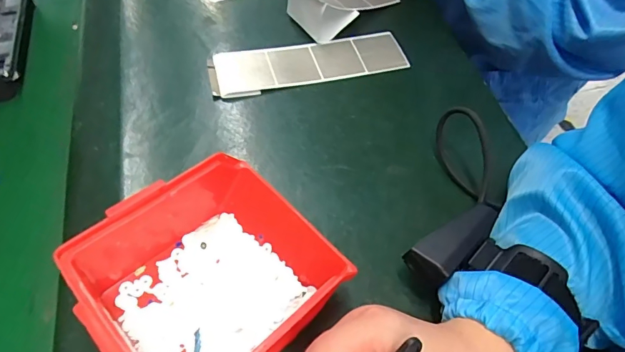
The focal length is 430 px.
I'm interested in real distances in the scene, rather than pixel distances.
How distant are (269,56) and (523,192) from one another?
0.851ft

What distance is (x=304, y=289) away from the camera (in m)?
0.290

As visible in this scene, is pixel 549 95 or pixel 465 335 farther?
pixel 549 95

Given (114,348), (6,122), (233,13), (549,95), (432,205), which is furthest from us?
(549,95)

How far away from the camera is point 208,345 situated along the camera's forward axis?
0.268m

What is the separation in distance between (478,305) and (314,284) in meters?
0.103

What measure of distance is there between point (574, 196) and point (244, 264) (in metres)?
0.222

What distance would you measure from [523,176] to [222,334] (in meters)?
0.236

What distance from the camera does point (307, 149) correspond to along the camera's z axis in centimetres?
37.4

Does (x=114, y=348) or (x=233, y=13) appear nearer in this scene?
(x=114, y=348)

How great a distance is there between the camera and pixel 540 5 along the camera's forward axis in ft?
1.297

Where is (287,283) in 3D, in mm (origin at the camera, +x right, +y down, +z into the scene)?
(-17, 74, 292)

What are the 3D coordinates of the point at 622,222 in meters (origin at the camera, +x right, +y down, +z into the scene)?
(0.181, 0.027, 0.250)

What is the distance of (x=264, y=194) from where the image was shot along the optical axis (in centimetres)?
30.8

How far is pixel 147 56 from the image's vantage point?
423 mm

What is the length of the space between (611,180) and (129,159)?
34.6 centimetres

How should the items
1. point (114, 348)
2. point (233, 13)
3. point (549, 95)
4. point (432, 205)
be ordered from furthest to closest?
point (549, 95) → point (233, 13) → point (432, 205) → point (114, 348)

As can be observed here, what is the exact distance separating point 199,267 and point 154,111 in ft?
0.525

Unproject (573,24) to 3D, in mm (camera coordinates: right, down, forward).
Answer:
(231, -134, 380)

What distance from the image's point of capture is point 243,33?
0.454m

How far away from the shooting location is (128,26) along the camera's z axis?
44.1 cm

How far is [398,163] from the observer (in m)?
0.371

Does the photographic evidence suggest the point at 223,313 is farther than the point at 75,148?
No
